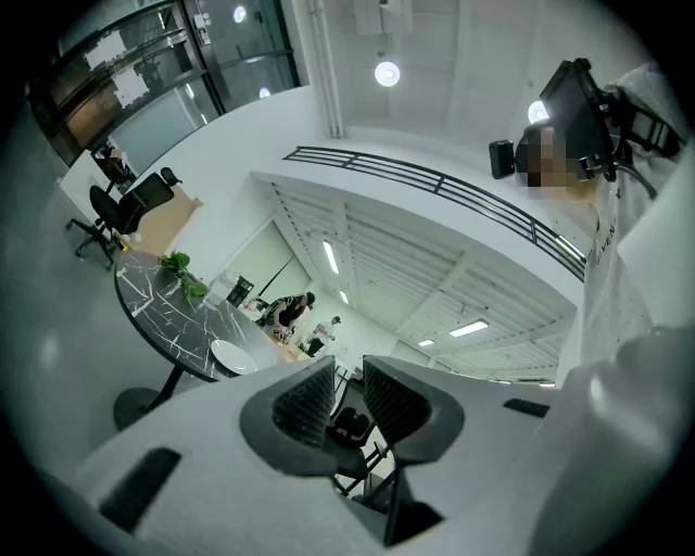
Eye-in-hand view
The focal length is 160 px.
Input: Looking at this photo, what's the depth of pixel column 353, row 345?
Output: About 5847 mm from the camera.
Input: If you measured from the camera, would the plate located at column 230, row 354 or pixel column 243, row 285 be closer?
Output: That's the plate located at column 230, row 354.
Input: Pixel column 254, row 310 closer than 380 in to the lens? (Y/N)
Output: Y.
